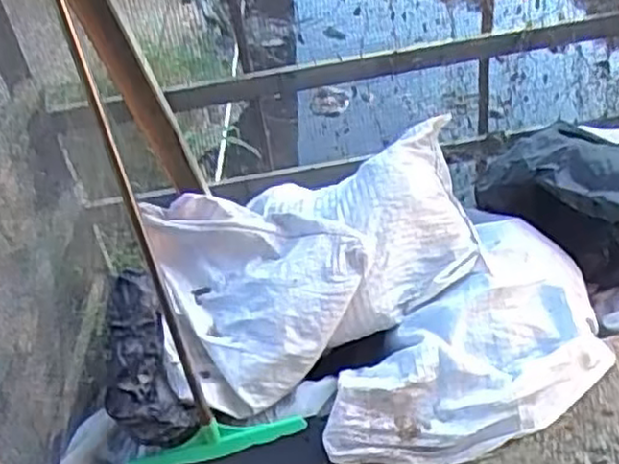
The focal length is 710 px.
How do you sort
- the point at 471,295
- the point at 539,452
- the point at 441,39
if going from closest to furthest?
the point at 539,452
the point at 471,295
the point at 441,39

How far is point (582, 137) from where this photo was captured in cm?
171.4

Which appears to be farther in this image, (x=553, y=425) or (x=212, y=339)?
(x=212, y=339)

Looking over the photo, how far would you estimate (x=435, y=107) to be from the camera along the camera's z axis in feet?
7.470

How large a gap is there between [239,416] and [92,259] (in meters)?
1.199

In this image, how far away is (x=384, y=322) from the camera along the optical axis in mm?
1499

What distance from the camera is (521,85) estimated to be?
221.1 centimetres

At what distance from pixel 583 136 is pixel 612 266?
327mm

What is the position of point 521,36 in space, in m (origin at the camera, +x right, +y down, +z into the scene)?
(0.636, -0.585, 2.083)

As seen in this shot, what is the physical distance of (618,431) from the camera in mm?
1306

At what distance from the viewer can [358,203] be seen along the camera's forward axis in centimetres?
156.2

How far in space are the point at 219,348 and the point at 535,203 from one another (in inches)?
32.57

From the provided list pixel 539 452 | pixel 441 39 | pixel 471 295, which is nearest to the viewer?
pixel 539 452

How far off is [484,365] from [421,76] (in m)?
1.052

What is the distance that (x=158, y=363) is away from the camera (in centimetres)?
143.1

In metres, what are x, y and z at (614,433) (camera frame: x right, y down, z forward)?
(0.562, 0.372, 1.307)

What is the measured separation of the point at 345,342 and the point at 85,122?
3.489 ft

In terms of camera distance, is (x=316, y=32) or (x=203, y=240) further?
(x=316, y=32)

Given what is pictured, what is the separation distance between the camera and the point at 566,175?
164.7 cm

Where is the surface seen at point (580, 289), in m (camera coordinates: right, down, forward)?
(0.586, 0.124, 1.525)

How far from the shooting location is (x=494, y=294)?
1.430 metres

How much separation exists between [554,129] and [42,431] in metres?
1.358

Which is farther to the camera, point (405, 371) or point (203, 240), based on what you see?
point (203, 240)
